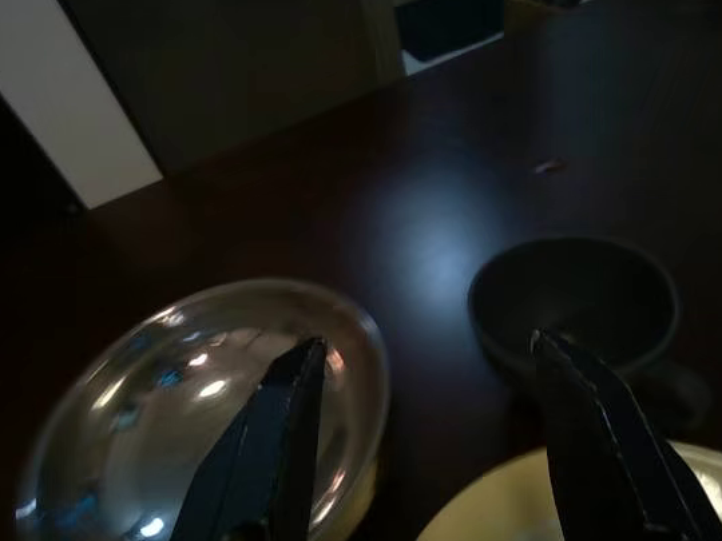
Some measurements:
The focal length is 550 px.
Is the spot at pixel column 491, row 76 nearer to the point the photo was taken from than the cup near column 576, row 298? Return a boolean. false
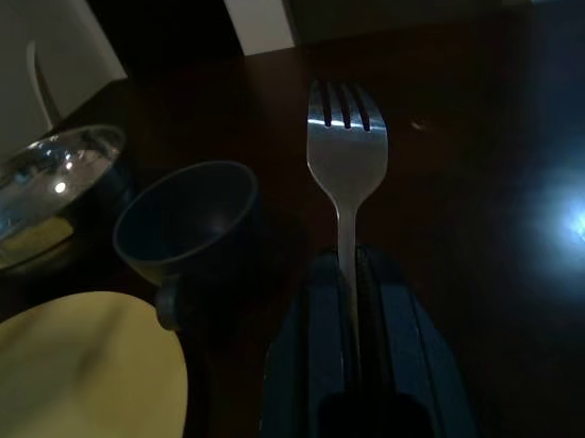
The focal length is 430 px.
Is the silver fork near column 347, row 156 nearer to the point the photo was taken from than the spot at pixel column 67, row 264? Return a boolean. true
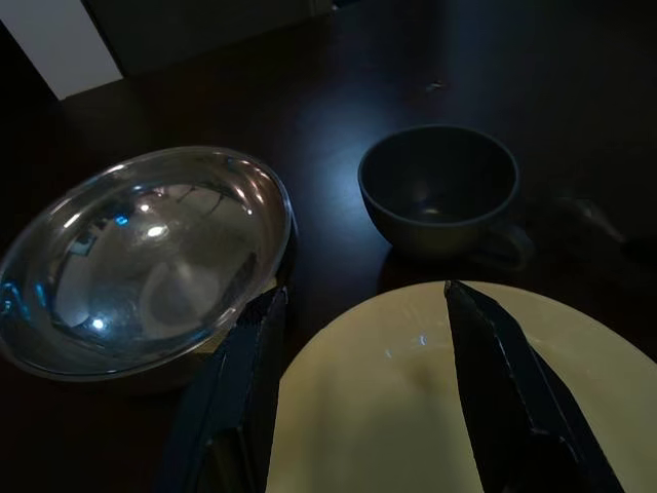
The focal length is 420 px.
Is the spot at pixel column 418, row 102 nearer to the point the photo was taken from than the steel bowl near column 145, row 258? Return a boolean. false
